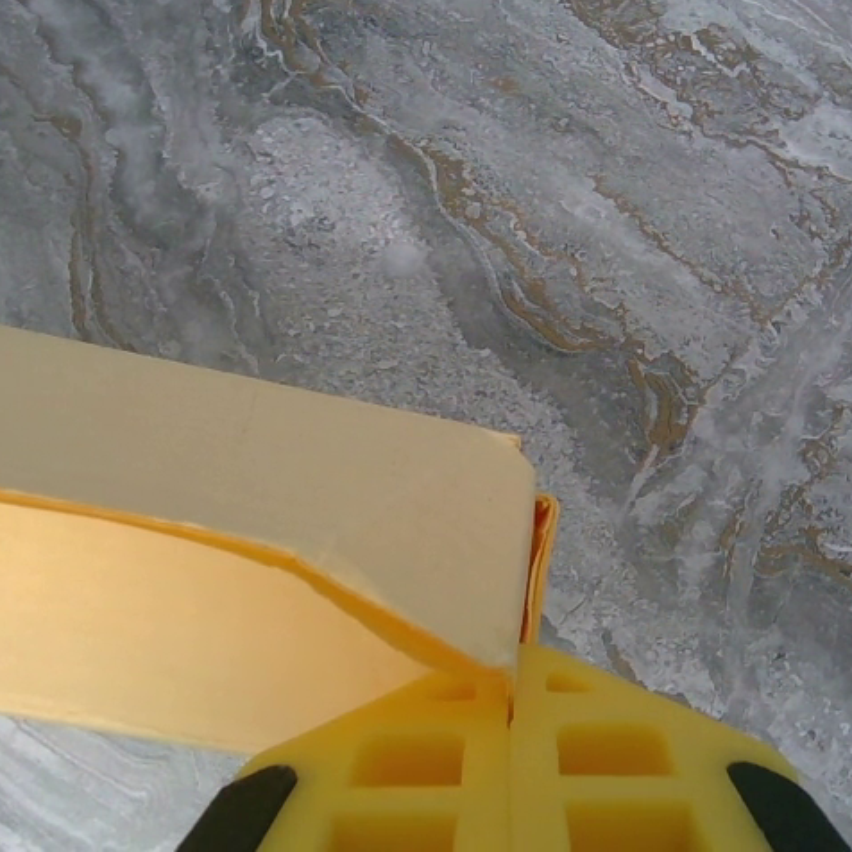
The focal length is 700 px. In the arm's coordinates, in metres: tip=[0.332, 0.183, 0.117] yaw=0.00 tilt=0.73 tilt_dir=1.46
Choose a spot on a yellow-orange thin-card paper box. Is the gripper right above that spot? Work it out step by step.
Yellow-orange thin-card paper box: at (179, 552)
Where the gripper would land: (473, 656)
Offset right in the image ≈ -0.039 m
Offset up in the image ≈ 0.016 m
Image right, in the arm's axes = (cos(yaw), sin(yaw)) = (cos(0.00), sin(0.00)) = (1.000, 0.000)
Image up, in the arm's axes = (-sin(yaw), cos(yaw)) = (0.000, 1.000)
Move = offset right × image right + offset up × image up = -0.039 × (1.000, 0.000) + 0.016 × (0.000, 1.000) = (-0.039, 0.016) m
Goal = tip + move = (0.332, 0.183) + (-0.039, 0.016) = (0.293, 0.199) m
Length of the move = √((-0.039)² + 0.016²) = 0.042 m
Lined up (within 0.02 m)? 0.042 ≥ 0.02, so no
